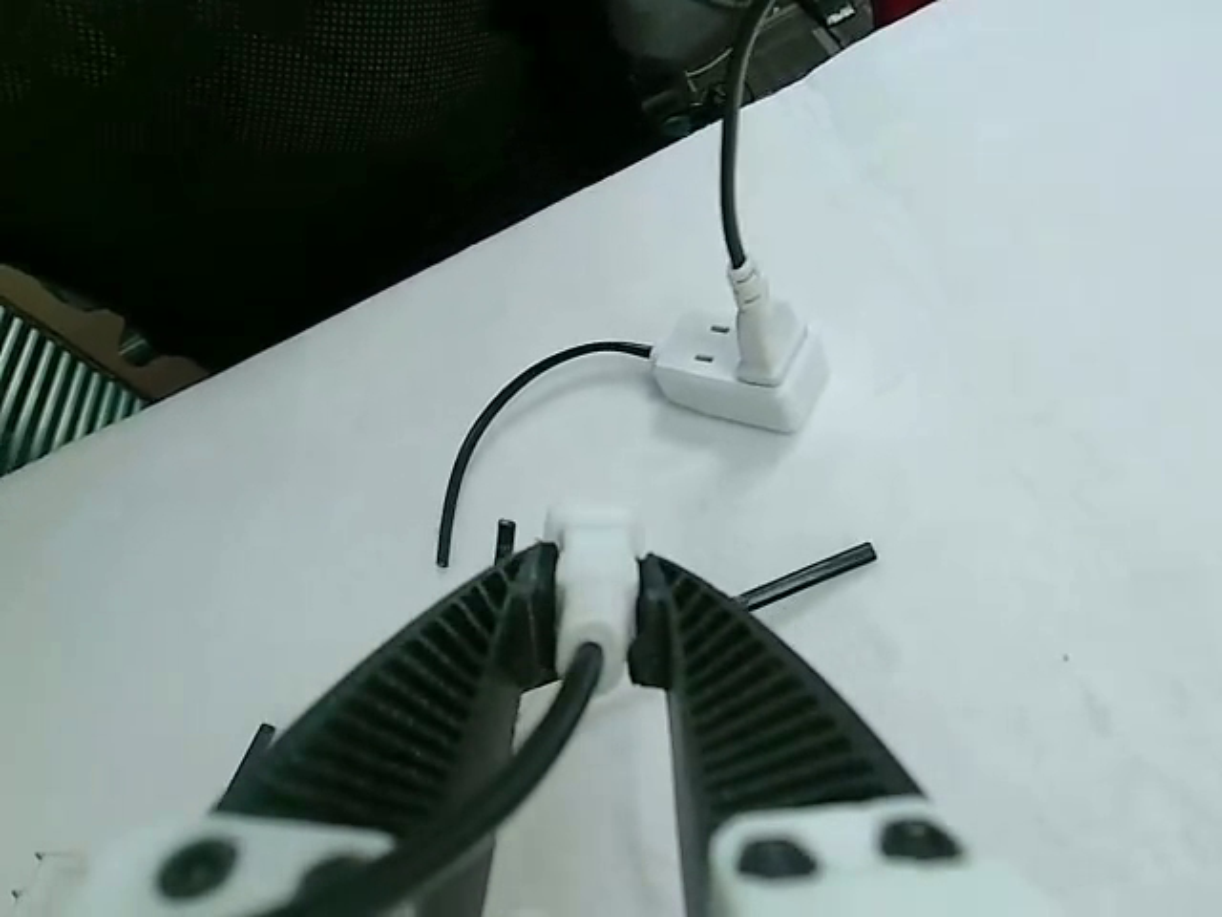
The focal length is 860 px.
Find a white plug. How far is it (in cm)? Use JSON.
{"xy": [594, 541], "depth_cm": 14.2}
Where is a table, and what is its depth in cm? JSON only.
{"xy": [1032, 633], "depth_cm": 20.5}
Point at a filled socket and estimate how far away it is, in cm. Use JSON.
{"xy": [736, 388], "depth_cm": 25.6}
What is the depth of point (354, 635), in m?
0.29
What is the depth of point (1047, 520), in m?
0.22
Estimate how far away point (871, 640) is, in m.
0.22
